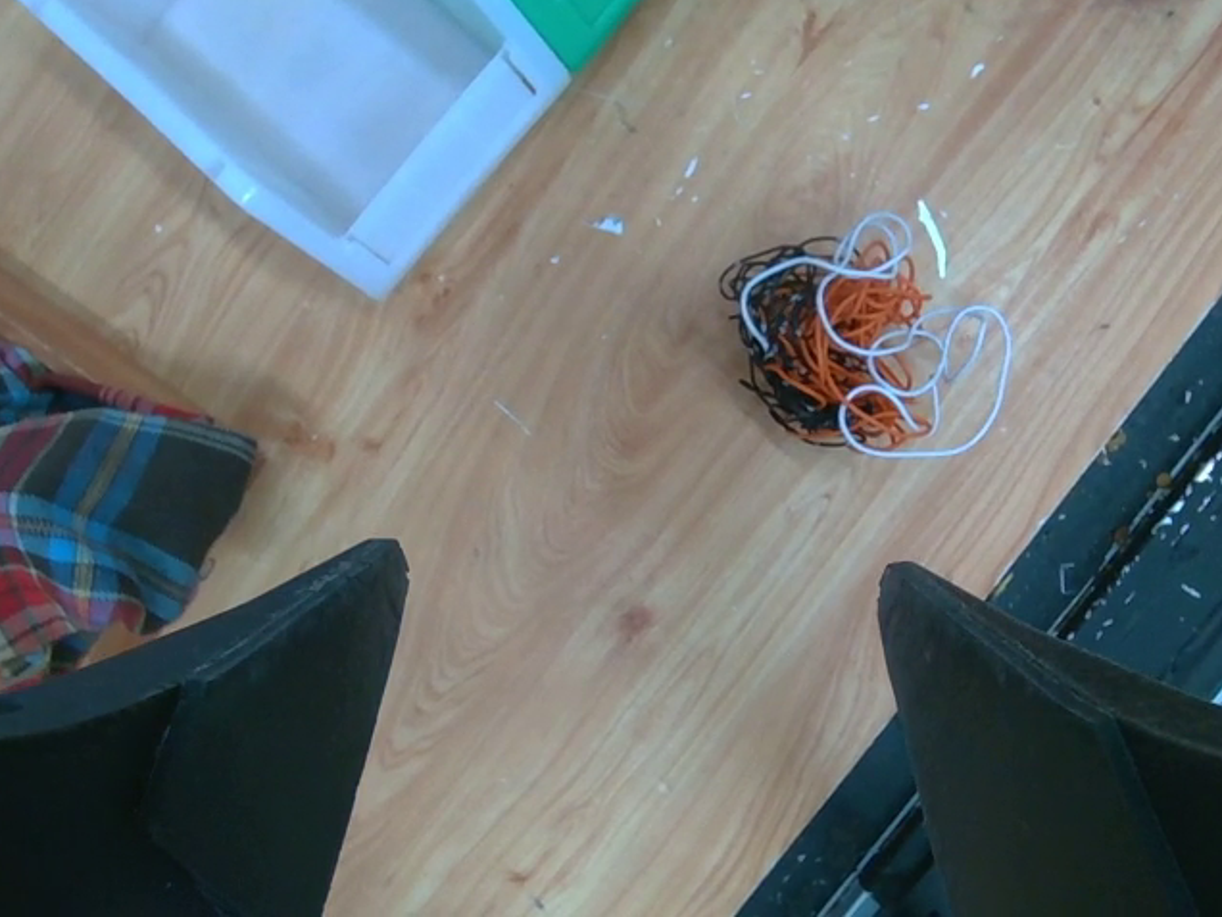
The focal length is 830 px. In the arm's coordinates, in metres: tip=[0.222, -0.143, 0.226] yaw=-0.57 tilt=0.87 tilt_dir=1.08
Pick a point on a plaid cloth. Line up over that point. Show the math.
Plaid cloth: pixel (25, 495)
Spot straight below the gripper: (692, 502)
Error right in the picture ≈ -0.204 m
Error up in the picture ≈ 0.005 m
Picture right, in the arm's axes = (cos(yaw), sin(yaw)) = (cos(-0.57), sin(-0.57)) = (0.842, -0.540)
Picture up, in the arm's axes = (-sin(yaw), cos(yaw)) = (0.540, 0.842)
Move = error right × picture right + error up × picture up = -0.204 × (0.842, -0.540) + 0.005 × (0.540, 0.842) = (-0.169, 0.114) m
New position = tip + move = (0.222, -0.143) + (-0.169, 0.114) = (0.053, -0.029) m
Distance to move = √((-0.169)² + 0.114²) = 0.204 m
Lined up before the move (within 0.02 m)? 0.204 ≥ 0.02, so no
